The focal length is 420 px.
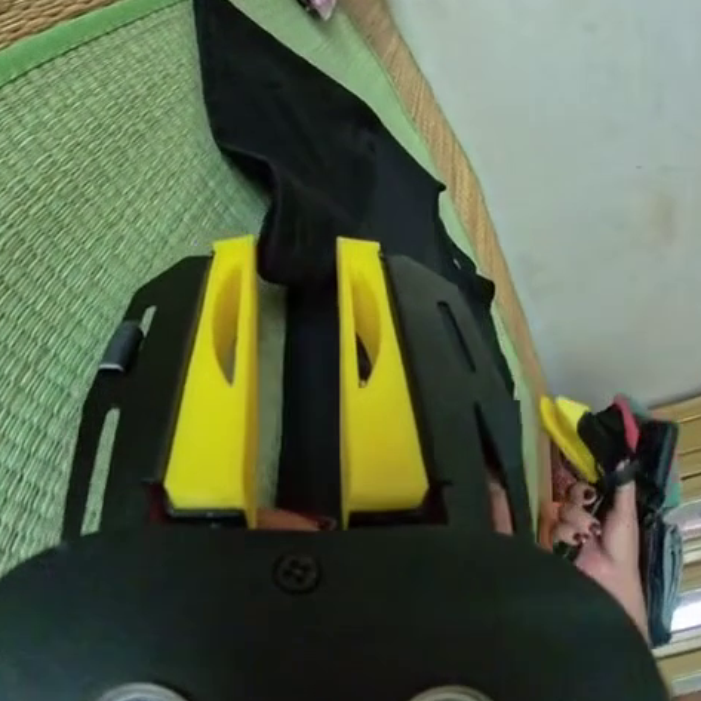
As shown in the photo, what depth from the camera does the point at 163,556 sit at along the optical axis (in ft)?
0.172

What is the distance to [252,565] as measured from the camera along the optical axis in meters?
0.054

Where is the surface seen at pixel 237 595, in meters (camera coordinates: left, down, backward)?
(0.014, 0.034, -0.051)

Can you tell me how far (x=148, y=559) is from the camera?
0.052 metres

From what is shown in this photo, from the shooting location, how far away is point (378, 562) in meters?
0.056

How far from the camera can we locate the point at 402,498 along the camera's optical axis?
0.230 feet

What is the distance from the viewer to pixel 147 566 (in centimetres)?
5.1

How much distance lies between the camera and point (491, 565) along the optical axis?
0.057 metres

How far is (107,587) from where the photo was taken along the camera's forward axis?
4.8 cm

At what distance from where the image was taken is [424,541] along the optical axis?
2.30 inches
